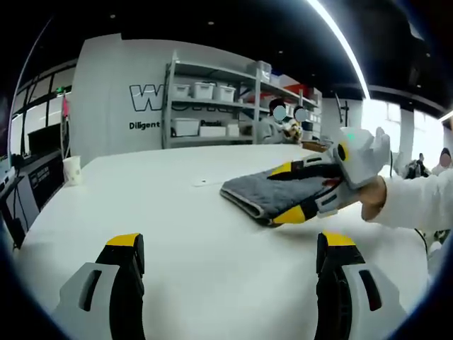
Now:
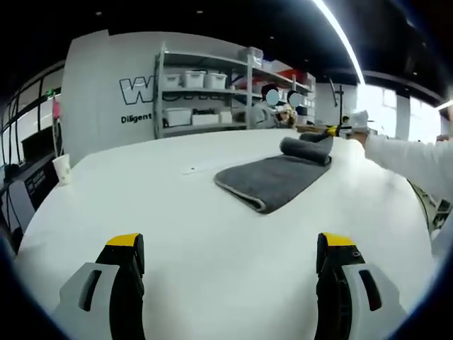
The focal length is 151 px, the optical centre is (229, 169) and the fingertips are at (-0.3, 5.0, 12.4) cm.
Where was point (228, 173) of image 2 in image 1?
[234, 182]
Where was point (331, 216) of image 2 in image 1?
[332, 226]
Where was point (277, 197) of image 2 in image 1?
[278, 205]
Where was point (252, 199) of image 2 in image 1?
[253, 205]
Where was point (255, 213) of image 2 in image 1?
[257, 224]
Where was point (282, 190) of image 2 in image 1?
[284, 199]
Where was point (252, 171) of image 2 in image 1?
[256, 180]
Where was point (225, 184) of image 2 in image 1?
[230, 196]
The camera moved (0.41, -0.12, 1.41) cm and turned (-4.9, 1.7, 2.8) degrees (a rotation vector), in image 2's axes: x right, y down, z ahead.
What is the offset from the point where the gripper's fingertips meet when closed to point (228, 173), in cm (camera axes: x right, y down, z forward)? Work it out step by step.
Match in image 1: (234, 182)
Lens distortion: small
With the camera's turn undone = (234, 182) rotated by (4.9, -1.7, -2.8) degrees = (230, 169)
Parallax in y = 169 - 173 = -4 px, too small to triangulate
Depth by eye ≈ 32.9 cm
Right of the camera ≈ -0.1 cm
Down from the camera ≈ 0.7 cm
From the fingertips = (right, down, depth) - fingertips = (-0.1, 0.7, 32.9) - (-0.3, 5.0, 12.4) = (0.2, -4.3, 20.5) cm
Between the fingers? no
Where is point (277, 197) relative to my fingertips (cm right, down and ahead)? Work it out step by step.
Match in image 1: (278, 205)
Lens distortion: small
With the camera's turn undone = (278, 205) rotated by (4.9, -1.7, -2.8) degrees = (274, 189)
Parallax in y = 189 - 197 = -8 px, too small to triangulate
Depth by eye ≈ 23.2 cm
Right of the camera ≈ 7.7 cm
Down from the camera ≈ 4.5 cm
From the fingertips = (right, down, depth) - fingertips = (7.7, 4.5, 23.2) - (-0.3, 5.0, 12.4) = (8.0, -0.5, 10.8) cm
Between the fingers? no
